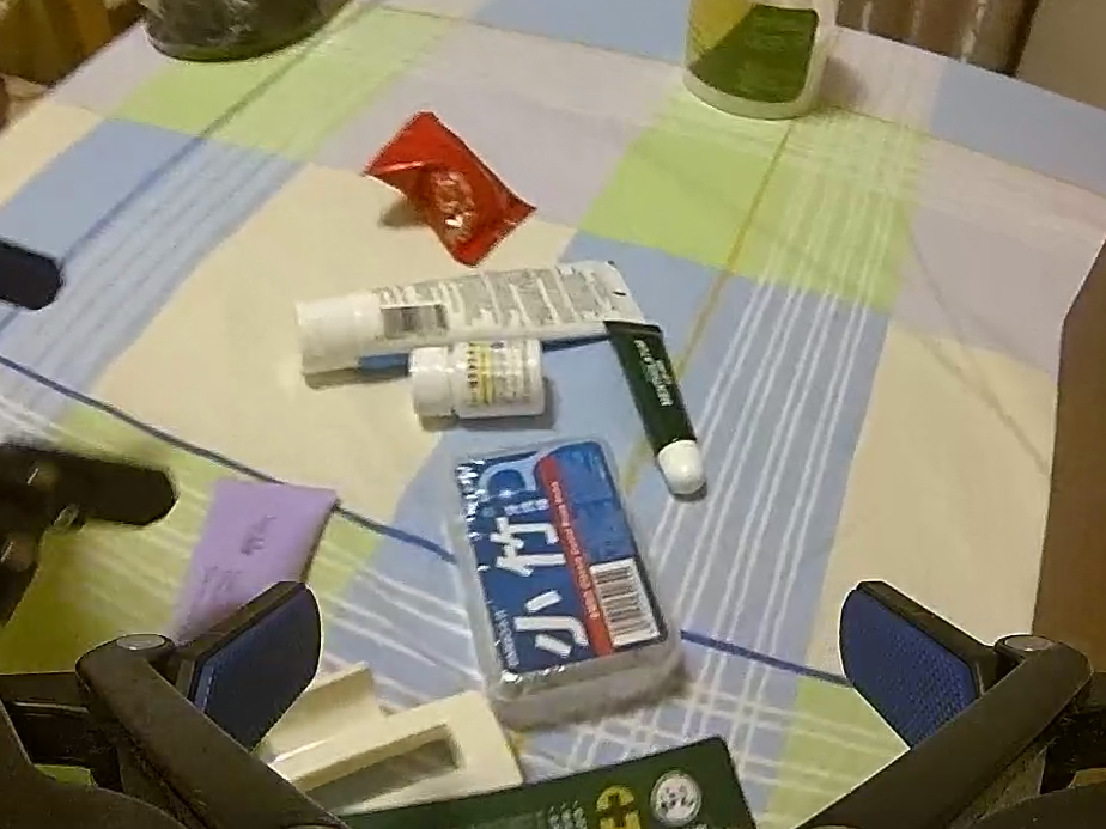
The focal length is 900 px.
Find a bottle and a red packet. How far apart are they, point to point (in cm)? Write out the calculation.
Bottle: pixel (463, 377), depth ≈ 31.1 cm
Red packet: pixel (424, 162), depth ≈ 37.7 cm
Offset in the image plane ≈ 9.7 cm
Depth offset = 37.7 − 31.1 = 6.6 cm
Total distance = √(offset in the image plane² + depth offset²) = √(9.7² + 6.6²) = 11.7 cm
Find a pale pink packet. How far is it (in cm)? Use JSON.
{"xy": [263, 529], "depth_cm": 27.8}
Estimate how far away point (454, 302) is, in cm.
33.9
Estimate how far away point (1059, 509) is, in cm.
29.1
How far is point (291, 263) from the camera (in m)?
0.38
